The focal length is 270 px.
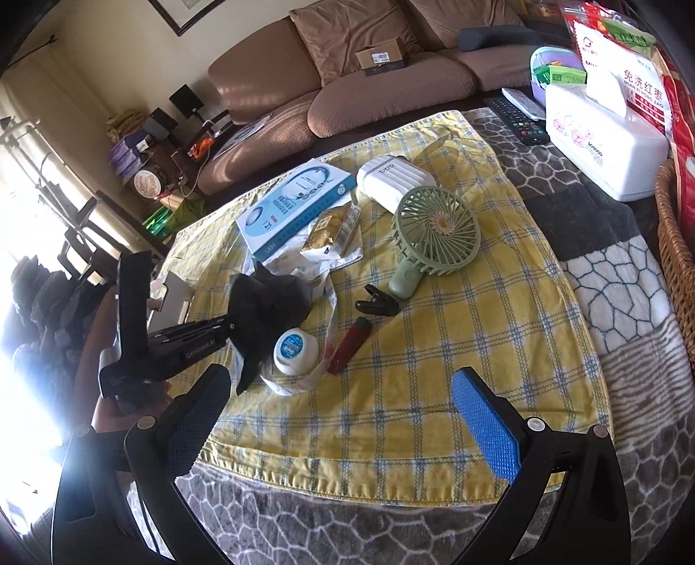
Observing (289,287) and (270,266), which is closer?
(289,287)

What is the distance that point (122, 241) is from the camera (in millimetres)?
1373

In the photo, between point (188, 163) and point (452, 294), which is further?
point (188, 163)

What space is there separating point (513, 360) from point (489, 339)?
1.07 inches

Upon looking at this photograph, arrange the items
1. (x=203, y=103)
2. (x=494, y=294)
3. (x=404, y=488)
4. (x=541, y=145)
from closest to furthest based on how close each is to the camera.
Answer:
(x=404, y=488) → (x=494, y=294) → (x=541, y=145) → (x=203, y=103)

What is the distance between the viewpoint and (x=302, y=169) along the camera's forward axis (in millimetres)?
443

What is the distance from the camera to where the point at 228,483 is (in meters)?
0.207

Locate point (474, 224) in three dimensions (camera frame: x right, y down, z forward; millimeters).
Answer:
(125, -60, 224)

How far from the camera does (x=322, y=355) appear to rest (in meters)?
0.245

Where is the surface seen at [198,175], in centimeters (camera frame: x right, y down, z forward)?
(-67.8, -53.7, 105.8)

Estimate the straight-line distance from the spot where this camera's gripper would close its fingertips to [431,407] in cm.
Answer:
9.8

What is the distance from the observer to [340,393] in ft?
0.710

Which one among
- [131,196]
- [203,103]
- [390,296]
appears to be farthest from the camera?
[131,196]

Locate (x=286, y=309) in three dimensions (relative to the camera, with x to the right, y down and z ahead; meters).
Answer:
(-0.060, 0.022, 0.286)

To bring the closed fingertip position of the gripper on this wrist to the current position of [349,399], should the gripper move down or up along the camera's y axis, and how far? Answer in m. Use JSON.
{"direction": "down", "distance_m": 0.056}

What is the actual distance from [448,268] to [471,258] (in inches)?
1.00

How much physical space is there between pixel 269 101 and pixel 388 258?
1432 mm

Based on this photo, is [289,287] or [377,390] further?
[289,287]

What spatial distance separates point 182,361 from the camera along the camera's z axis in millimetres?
174

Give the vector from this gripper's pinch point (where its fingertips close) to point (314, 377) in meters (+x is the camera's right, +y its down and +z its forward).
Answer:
(-0.024, 0.039, 0.090)

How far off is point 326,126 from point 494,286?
883 mm

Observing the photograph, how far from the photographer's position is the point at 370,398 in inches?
8.04

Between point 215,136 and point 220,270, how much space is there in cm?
135.3

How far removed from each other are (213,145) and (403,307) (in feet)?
4.538

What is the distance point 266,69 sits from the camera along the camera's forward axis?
1060mm

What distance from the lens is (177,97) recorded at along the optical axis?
1131mm

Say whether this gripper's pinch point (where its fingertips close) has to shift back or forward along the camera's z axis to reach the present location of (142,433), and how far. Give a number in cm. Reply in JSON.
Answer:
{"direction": "back", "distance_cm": 7.5}
